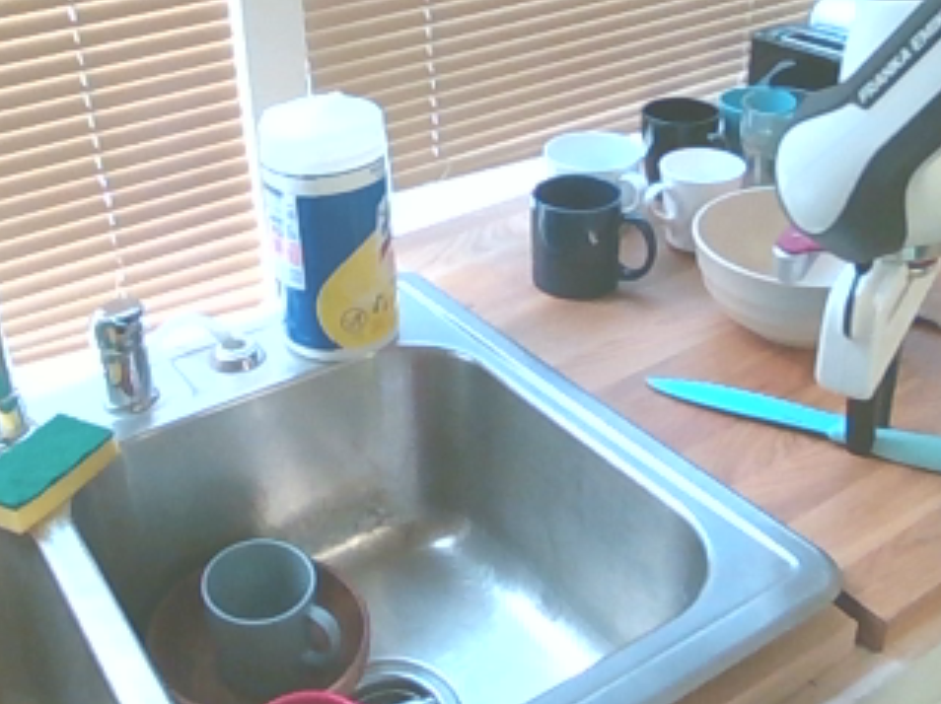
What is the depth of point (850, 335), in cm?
74.7
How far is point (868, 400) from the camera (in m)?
0.837
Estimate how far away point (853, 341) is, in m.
0.747
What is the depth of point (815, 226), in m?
0.658
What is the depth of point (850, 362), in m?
0.751
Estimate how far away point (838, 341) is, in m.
0.752
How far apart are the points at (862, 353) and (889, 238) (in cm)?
13.3
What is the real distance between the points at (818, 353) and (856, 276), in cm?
6.0
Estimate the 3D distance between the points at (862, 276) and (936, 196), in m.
0.117
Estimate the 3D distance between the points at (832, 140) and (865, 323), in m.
0.164
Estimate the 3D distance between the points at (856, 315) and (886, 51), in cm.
21.5
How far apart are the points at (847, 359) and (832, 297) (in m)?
0.041
